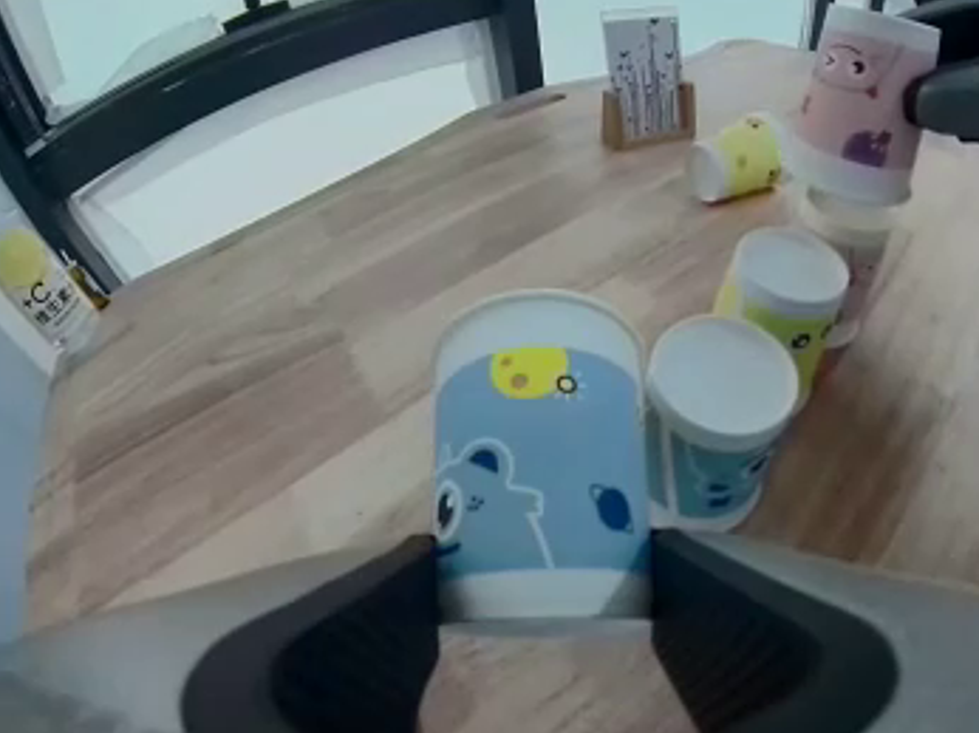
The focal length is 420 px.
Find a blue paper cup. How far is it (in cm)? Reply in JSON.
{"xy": [541, 522], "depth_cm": 8.4}
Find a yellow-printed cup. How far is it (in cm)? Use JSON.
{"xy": [788, 281], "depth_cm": 17.0}
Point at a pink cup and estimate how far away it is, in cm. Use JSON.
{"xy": [850, 145], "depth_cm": 15.5}
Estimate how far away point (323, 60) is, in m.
0.63
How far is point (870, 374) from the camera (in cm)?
22.1
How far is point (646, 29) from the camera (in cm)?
39.4
